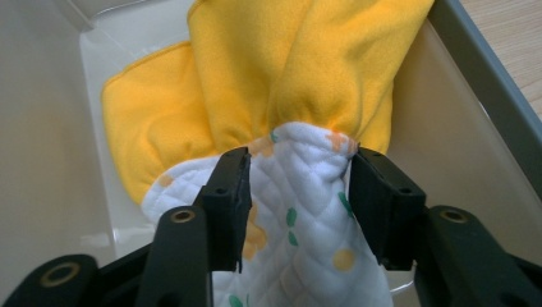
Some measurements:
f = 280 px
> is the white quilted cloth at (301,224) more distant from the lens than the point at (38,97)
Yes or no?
no
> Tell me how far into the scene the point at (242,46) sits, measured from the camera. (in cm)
11.3 cm
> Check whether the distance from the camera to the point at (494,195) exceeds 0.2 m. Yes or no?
no
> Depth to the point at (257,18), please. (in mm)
99 mm
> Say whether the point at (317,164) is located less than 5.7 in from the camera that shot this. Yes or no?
yes
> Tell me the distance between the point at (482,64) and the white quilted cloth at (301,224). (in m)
0.087 m
